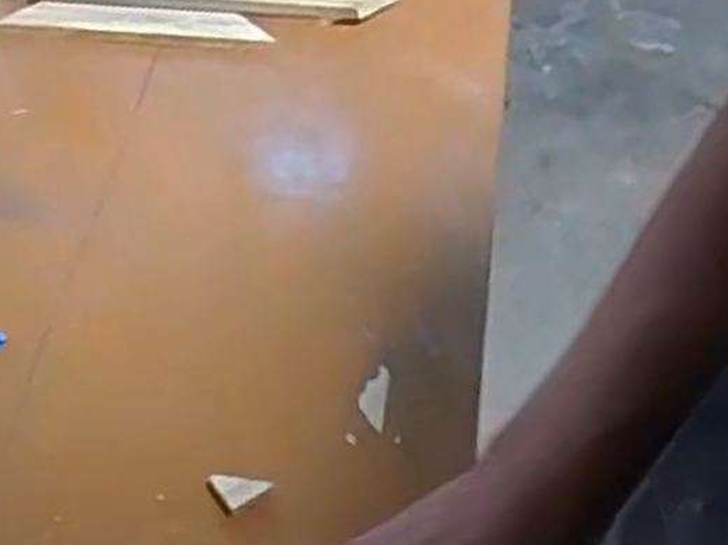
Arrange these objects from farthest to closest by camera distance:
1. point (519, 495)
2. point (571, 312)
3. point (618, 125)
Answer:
point (618, 125) → point (571, 312) → point (519, 495)

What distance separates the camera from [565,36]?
205.5 cm

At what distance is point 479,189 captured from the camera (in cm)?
72.5

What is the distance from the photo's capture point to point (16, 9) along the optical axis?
788 millimetres

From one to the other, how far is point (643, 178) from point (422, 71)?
1.132m

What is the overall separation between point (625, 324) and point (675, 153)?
5.074 feet

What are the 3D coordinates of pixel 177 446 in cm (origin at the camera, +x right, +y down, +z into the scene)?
(-10.0, 9.3, 58.1)

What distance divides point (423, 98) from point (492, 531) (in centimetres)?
42.7

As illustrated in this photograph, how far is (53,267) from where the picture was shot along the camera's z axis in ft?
2.160

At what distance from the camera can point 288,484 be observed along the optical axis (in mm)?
573

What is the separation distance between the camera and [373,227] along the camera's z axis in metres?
0.707

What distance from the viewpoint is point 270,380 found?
2.035ft

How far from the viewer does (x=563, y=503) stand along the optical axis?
419 millimetres

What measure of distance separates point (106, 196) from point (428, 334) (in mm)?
226

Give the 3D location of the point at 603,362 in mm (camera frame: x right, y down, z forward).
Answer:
(93, 35, 440)

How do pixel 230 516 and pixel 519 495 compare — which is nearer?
pixel 519 495

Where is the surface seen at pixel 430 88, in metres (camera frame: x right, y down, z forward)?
(0.046, -0.130, 0.788)

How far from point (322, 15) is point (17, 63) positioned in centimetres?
22.3

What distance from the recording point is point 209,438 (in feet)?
1.919

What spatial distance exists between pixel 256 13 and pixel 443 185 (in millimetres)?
203

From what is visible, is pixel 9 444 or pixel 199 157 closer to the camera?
pixel 9 444

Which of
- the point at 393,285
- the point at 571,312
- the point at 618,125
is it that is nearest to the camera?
the point at 393,285

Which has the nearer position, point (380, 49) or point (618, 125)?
point (380, 49)
